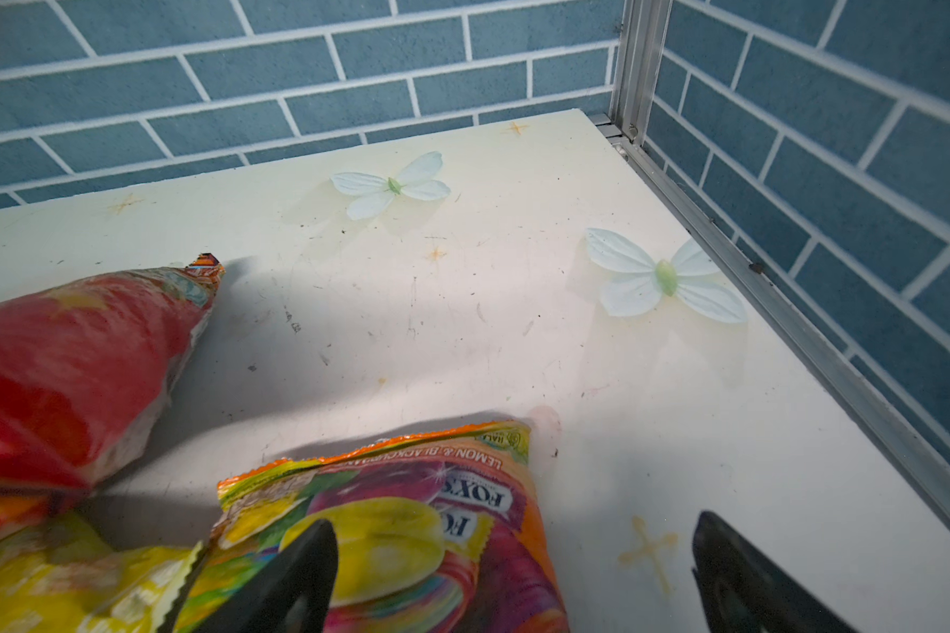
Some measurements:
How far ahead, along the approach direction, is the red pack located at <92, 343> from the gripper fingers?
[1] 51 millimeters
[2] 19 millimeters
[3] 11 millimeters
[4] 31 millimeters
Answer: 1
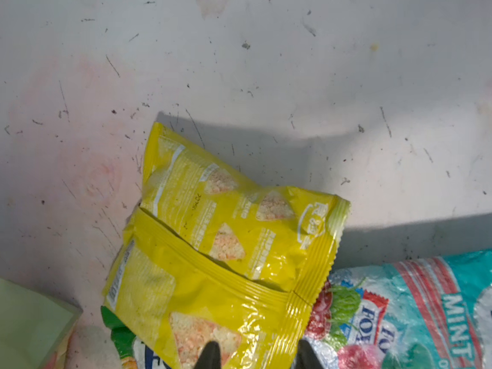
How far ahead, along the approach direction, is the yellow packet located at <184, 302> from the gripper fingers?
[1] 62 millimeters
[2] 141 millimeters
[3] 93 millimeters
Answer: 1
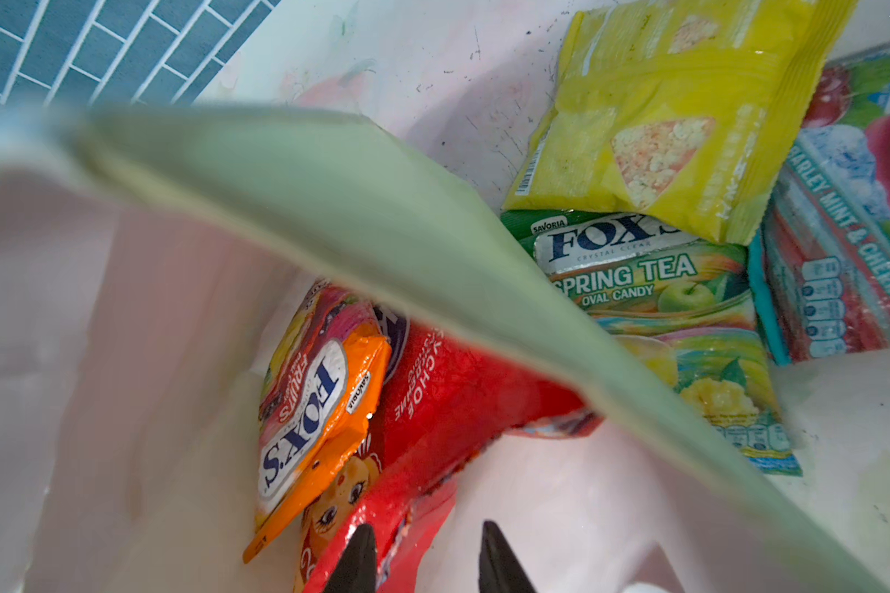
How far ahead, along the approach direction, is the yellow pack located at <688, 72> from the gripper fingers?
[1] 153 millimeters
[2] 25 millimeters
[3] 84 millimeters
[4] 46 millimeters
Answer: 1
